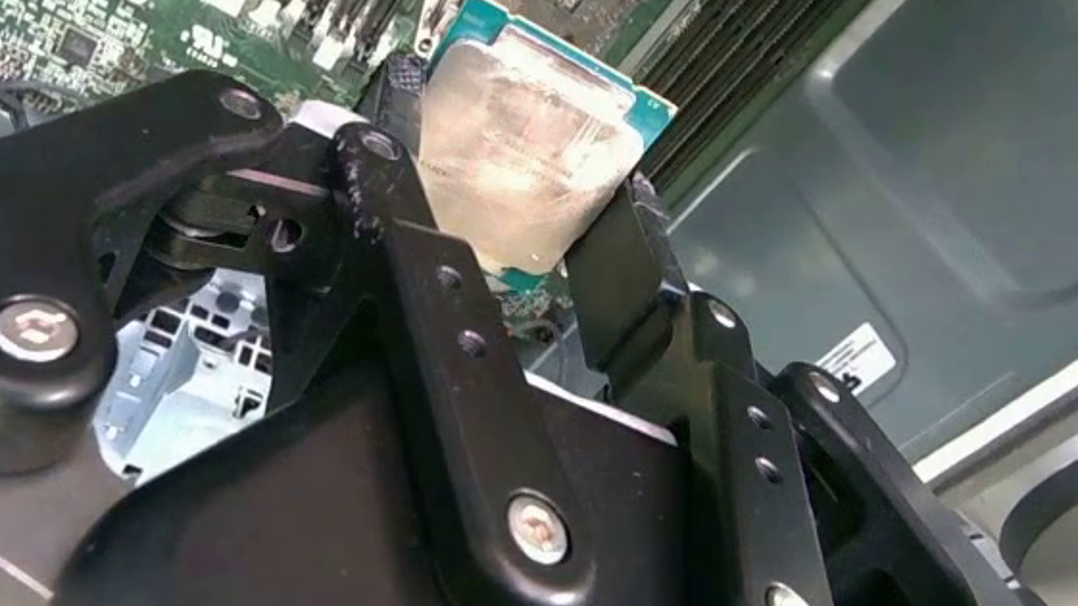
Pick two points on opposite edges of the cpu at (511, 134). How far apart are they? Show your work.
Actual size ≈ 4.4 cm
Endpoints: (427, 65), (602, 209)
Apparent size = √((602 - 427)² + (209 - 65)²) = 227 px
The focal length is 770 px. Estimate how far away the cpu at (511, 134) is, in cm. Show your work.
Depth = focal length · actual size / apparent size = 770 · 4.4 / 227 = 14.9 cm
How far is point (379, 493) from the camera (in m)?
0.066
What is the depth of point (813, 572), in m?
0.074
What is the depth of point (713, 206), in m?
0.288
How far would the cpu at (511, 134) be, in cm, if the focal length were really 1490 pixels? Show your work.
Depth = focal length · actual size / apparent size = 1490 · 4.4 / 227 = 28.9 cm
